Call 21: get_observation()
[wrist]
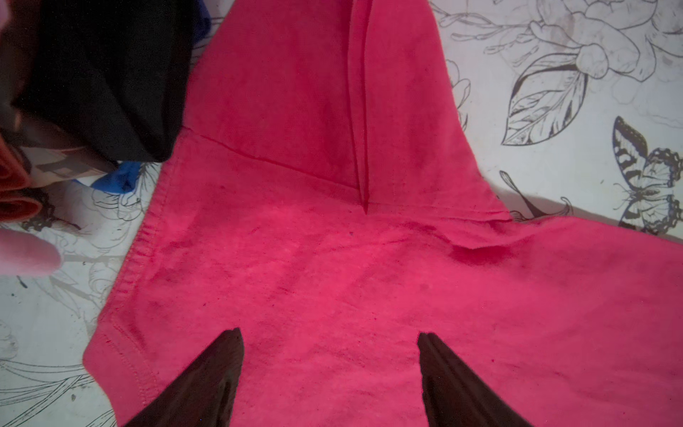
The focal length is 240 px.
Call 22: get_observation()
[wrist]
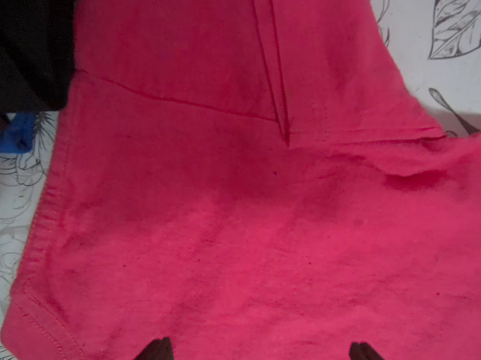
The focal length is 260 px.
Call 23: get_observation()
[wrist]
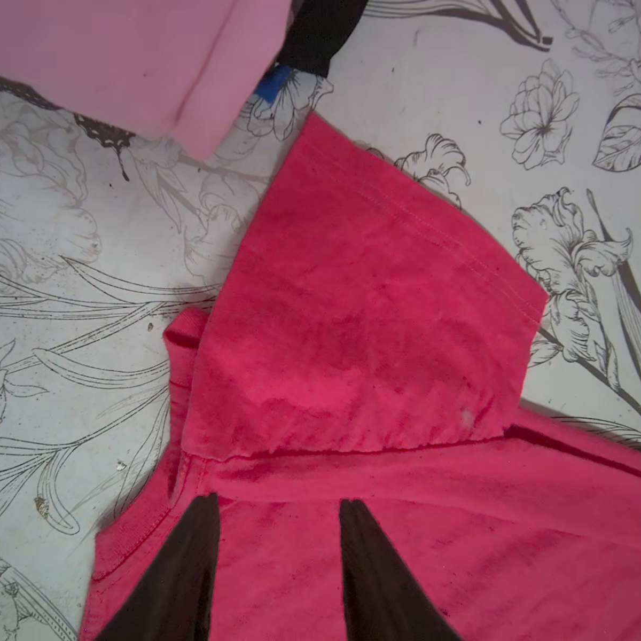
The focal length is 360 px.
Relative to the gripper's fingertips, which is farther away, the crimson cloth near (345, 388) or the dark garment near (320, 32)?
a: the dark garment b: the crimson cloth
a: the dark garment
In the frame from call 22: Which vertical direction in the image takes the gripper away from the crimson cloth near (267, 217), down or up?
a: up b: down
b: down
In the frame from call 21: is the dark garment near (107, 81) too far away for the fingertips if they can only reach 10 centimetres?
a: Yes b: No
a: Yes
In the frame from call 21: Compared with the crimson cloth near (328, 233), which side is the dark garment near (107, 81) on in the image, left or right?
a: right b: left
b: left
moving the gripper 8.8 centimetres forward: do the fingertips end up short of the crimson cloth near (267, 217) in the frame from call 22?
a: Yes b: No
b: No
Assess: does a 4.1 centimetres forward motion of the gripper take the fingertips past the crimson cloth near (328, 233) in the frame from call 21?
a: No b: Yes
a: No
